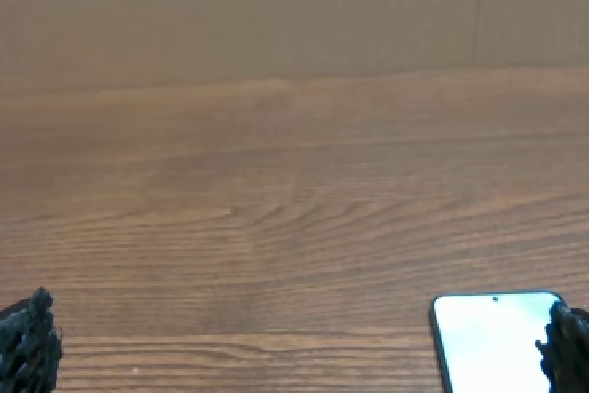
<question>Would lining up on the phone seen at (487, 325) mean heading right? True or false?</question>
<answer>True.</answer>
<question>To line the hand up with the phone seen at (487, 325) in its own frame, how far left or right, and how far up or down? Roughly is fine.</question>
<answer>Right 10 centimeters, down 15 centimeters.</answer>
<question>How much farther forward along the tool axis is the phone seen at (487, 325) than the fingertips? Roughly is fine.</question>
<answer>About 15 centimeters.</answer>
